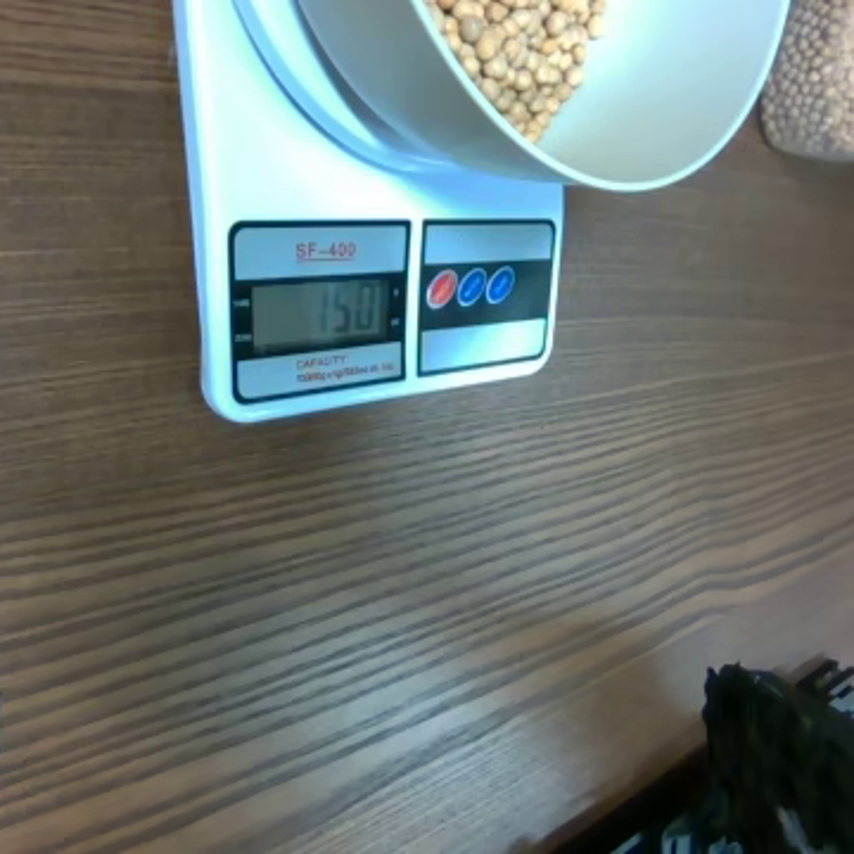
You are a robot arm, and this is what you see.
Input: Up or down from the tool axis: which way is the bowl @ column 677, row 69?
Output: Up.
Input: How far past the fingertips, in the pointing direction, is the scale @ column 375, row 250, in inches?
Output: Approx. 7.2 inches.
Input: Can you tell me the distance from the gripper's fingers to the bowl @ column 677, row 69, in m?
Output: Approx. 0.230 metres.
